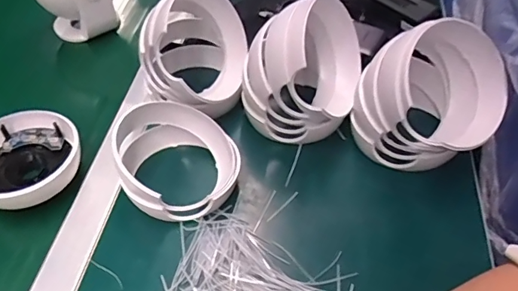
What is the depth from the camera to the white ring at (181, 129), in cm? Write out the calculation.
Edge pixels: (113, 157), (240, 157)
True size across the view ≈ 12.2 cm
Size in the image = 240 − 113 = 127 px
Focal length ≈ 460 px
Distance = focal length × true size / size in the image = 460 × 12.2 / 127 = 44.2 cm
